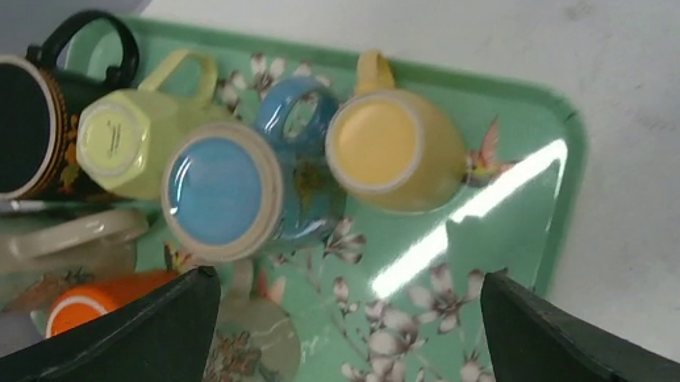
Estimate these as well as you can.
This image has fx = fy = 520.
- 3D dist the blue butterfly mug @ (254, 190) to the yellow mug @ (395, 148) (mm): 83
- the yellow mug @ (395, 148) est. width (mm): 71
